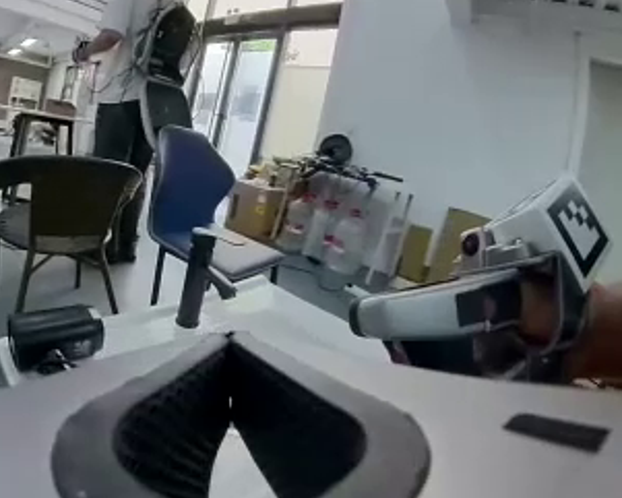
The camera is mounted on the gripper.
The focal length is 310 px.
<question>Distance from the hair dryer at (x=54, y=335) to pixel (x=207, y=71)? Tell me briefly.</question>
<answer>About 15.5 ft.</answer>
<question>which is deeper the hair dryer at (x=54, y=335) or pixel (x=116, y=269)
Tell me briefly.</question>
<answer>I'd go with pixel (x=116, y=269).</answer>
<question>Depth of pixel (x=36, y=71) from the viewer? Tell me briefly.</question>
<answer>Its depth is about 16.1 ft.</answer>
<question>Work out whether pixel (x=418, y=230) or pixel (x=207, y=71) is the more distant one. Tell me briefly.</question>
<answer>Looks like pixel (x=207, y=71).</answer>
<question>Range to pixel (x=222, y=122)? Tell me briefly.</question>
<answer>It's 13.0 ft away.</answer>
<question>From the viewpoint of this shot, is pixel (x=383, y=218) under 20 ft away?</question>
<answer>Yep.</answer>
<question>How far off is pixel (x=418, y=230) from pixel (x=222, y=122)? Tell me briefly.</question>
<answer>9.5 ft or so.</answer>
<question>Quick check: how far is pixel (x=116, y=269) from pixel (x=383, y=218)? Tell me briefly.</question>
<answer>Around 6.5 ft, point to point.</answer>
